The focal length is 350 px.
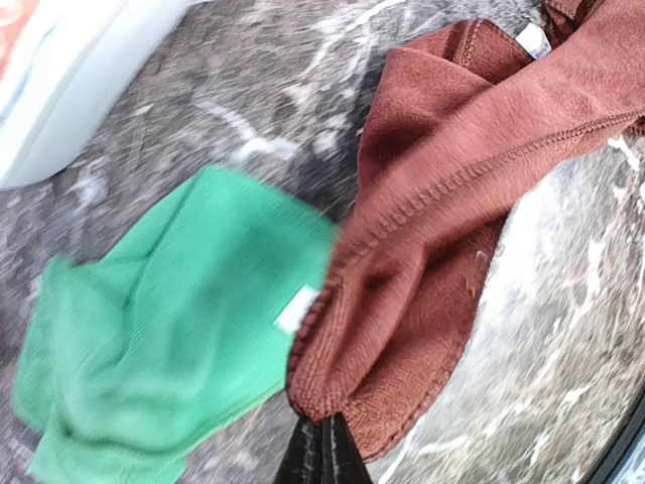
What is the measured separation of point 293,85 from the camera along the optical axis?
0.634 ft

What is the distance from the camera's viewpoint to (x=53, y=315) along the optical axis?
0.17m

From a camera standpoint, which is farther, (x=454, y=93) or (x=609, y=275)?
(x=609, y=275)

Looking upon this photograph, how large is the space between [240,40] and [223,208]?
112 mm

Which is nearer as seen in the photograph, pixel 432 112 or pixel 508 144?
pixel 508 144

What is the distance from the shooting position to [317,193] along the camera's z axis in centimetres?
19.4

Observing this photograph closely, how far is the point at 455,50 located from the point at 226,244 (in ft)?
0.59

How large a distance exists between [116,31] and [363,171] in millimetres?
156

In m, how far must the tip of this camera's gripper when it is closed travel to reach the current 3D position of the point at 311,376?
0.02

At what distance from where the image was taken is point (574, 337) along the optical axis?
190 mm

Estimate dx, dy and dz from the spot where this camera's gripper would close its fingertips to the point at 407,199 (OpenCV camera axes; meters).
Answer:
(0.034, -0.071, 0.039)

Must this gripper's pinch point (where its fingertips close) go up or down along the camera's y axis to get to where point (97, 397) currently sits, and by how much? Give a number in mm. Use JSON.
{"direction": "down", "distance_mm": 31}

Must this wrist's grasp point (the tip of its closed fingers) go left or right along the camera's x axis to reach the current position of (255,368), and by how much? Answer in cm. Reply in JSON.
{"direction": "left", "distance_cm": 3.7}

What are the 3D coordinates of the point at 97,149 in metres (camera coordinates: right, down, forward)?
(-0.147, -0.063, 0.197)

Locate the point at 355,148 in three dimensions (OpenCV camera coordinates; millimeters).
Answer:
(24, -54, 193)

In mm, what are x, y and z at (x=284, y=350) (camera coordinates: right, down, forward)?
(-17, 61, 190)

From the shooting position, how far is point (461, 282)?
5.04 inches

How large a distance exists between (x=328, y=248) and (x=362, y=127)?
0.07 m

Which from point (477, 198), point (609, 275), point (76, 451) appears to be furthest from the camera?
point (609, 275)

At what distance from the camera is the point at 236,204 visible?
0.595ft

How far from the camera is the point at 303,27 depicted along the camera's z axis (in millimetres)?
193

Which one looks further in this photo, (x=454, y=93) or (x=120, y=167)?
(x=120, y=167)

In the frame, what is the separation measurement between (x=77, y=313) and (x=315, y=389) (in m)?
0.16

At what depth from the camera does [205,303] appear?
0.18 m

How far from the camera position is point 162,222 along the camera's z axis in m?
0.19

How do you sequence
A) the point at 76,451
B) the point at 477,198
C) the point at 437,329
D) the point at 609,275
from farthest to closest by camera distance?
the point at 609,275 > the point at 76,451 > the point at 477,198 > the point at 437,329

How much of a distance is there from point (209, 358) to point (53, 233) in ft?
0.48
